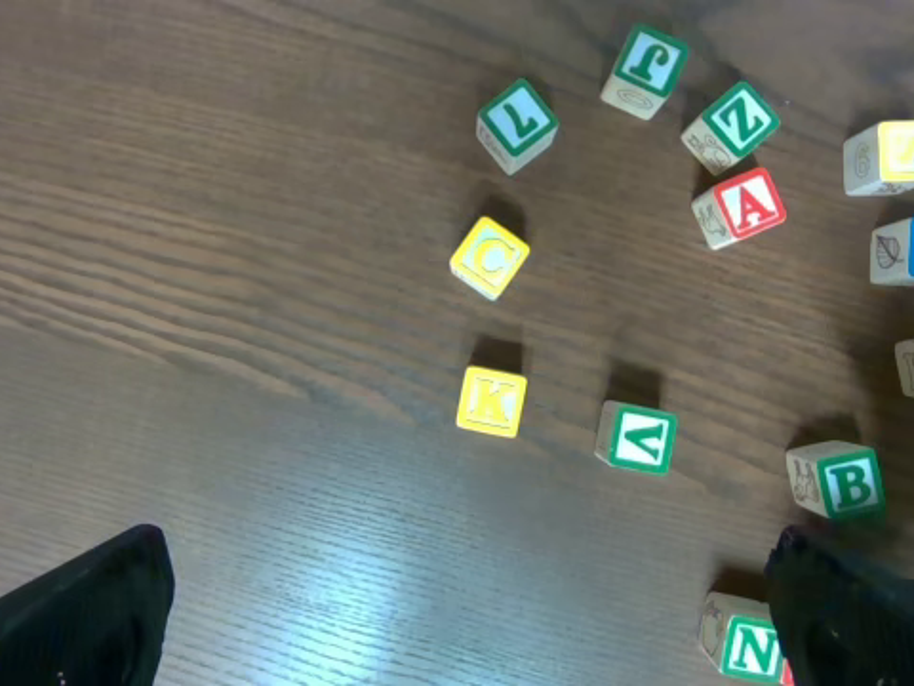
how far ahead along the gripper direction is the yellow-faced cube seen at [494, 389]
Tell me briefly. Approximately 7.5 in.
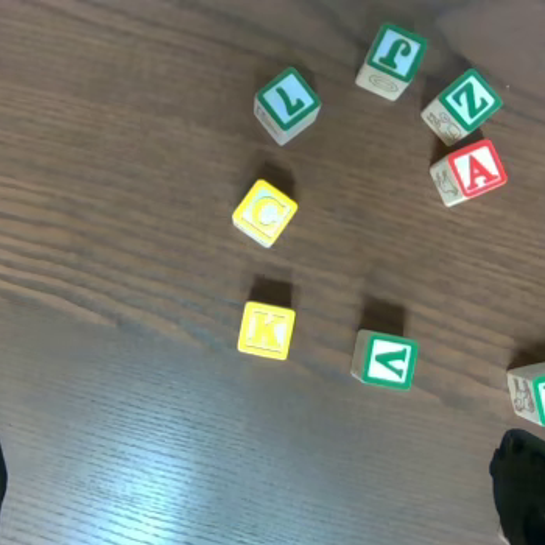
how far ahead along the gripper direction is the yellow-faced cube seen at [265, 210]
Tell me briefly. Approximately 8.7 in.
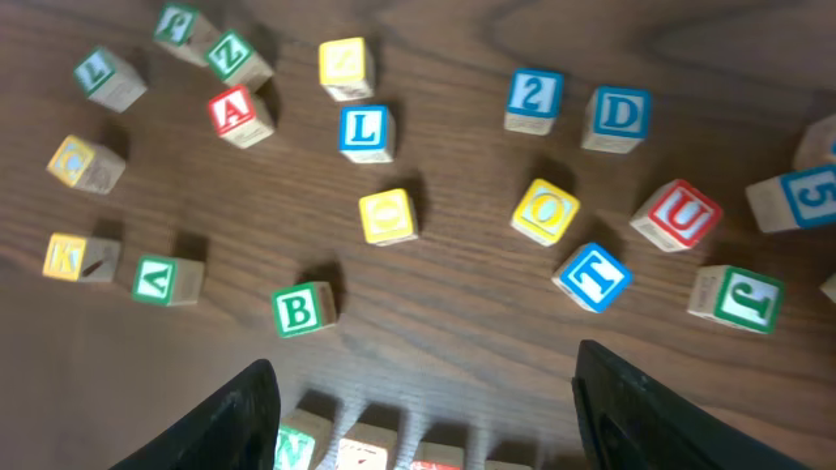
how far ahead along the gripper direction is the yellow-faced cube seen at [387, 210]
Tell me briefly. Approximately 7.0 in.
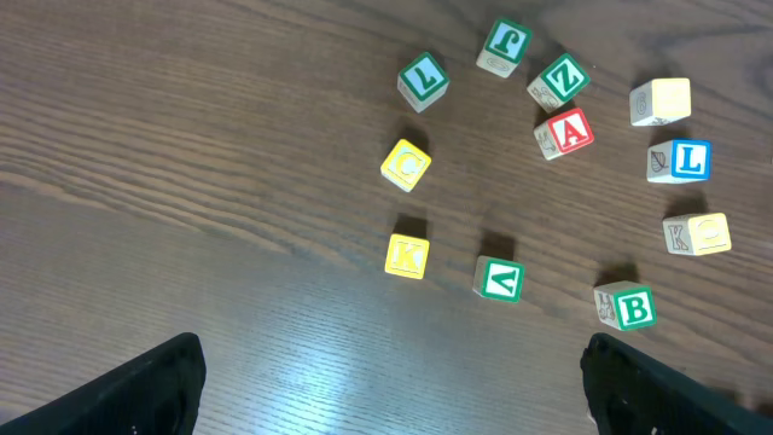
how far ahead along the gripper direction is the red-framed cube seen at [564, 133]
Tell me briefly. Approximately 9.2 in.
